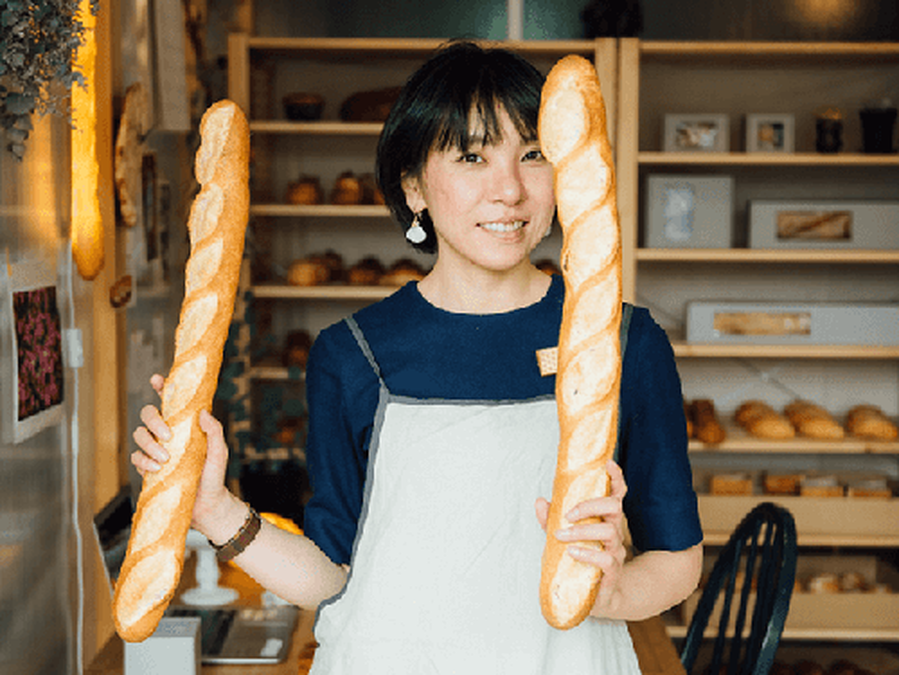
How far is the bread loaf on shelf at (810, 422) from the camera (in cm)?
329.1
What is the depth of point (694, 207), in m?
3.223
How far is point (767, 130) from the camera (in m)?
3.229
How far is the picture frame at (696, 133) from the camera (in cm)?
323.2
